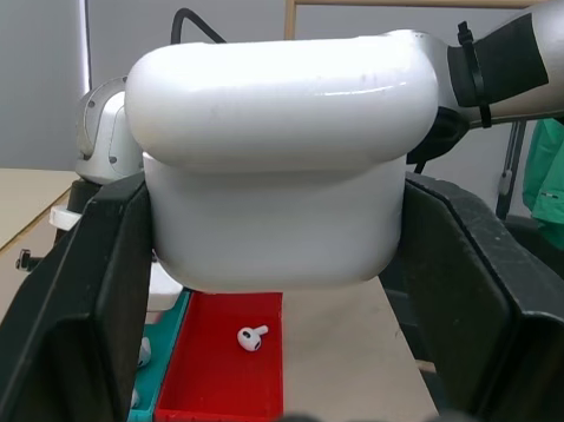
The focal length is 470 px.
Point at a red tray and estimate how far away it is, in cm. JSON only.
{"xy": [248, 396], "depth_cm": 28.3}
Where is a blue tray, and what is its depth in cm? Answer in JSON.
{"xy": [162, 333], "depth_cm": 32.4}
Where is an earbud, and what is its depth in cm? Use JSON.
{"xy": [248, 337], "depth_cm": 32.6}
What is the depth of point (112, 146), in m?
0.307
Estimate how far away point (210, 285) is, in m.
0.095
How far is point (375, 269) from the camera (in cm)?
9.2
